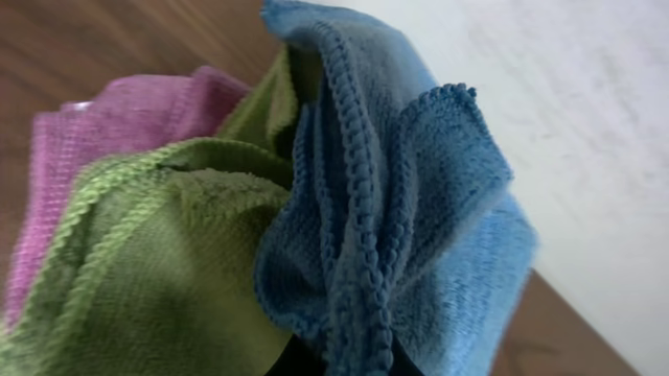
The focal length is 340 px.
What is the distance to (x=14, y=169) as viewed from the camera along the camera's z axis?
162mm

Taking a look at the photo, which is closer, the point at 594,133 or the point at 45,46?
the point at 45,46

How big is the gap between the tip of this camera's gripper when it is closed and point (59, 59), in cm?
19.8

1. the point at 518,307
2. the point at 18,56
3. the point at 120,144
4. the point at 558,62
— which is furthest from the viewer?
the point at 518,307

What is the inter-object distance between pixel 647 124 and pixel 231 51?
0.319 m

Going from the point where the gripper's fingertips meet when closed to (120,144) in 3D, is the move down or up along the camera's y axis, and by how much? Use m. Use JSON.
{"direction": "up", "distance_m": 0.053}

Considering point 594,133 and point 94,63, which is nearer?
point 94,63

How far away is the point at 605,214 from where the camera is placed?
0.343m

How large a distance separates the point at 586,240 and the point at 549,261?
0.212 ft

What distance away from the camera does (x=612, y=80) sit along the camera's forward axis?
0.248 meters

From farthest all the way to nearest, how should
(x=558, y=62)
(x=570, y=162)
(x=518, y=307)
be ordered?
(x=518, y=307) > (x=570, y=162) > (x=558, y=62)

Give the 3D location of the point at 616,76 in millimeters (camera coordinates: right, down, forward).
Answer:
(204, -82, 245)

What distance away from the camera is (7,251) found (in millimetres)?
155

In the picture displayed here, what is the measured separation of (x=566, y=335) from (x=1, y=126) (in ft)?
1.857

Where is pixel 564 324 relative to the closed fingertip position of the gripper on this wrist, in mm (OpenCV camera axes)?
(292, 140, 334)

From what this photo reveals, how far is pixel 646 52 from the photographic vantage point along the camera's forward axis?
0.227 meters

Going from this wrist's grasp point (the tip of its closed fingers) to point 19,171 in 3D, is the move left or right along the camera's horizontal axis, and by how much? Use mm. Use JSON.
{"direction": "left", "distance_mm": 153}

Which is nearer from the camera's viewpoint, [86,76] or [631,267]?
[86,76]

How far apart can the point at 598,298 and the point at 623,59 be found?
352 millimetres

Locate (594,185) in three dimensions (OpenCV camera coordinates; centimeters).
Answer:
(24.7, -0.3, 32.3)

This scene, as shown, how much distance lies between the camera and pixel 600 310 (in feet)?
1.526

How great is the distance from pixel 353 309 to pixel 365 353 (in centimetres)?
1.0

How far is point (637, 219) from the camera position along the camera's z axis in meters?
0.333

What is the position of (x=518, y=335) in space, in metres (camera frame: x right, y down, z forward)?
(0.200, 0.161, 0.369)

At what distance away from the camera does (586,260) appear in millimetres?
405

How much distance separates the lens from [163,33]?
0.689 ft

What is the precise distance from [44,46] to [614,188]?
17.46 inches
